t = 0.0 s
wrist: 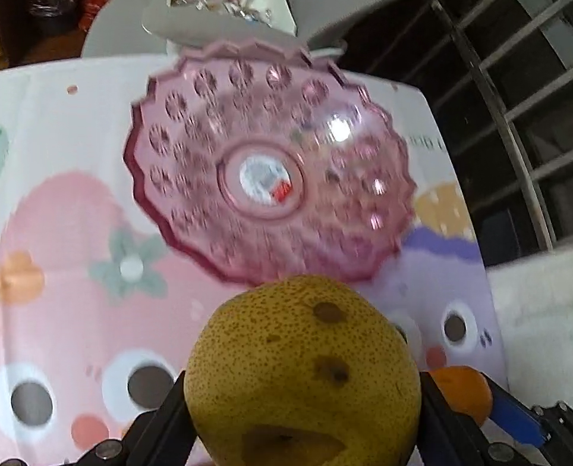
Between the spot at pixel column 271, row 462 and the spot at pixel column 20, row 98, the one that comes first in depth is the spot at pixel column 271, row 462.
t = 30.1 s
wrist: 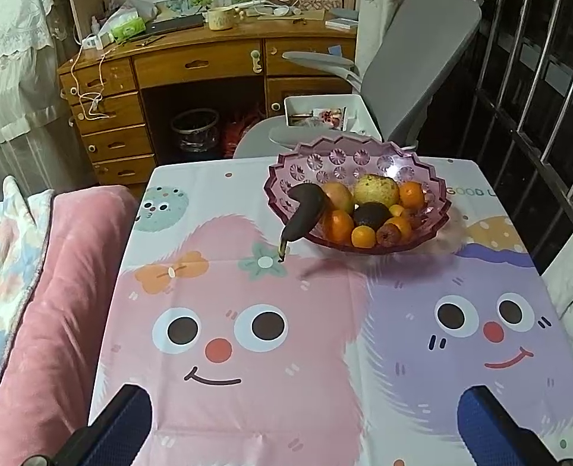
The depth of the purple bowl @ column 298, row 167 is 59.8 centimeters.
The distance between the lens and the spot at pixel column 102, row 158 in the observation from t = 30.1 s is 148.9 centimeters.
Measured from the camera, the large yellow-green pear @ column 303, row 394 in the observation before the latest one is 7.6 centimeters away.
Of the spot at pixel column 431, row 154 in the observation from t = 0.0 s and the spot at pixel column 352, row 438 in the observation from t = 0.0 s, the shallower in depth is the spot at pixel column 352, row 438 in the observation from t = 0.0 s.
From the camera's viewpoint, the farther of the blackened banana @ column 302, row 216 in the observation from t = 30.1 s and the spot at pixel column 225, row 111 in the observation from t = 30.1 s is the spot at pixel column 225, row 111 in the observation from t = 30.1 s.
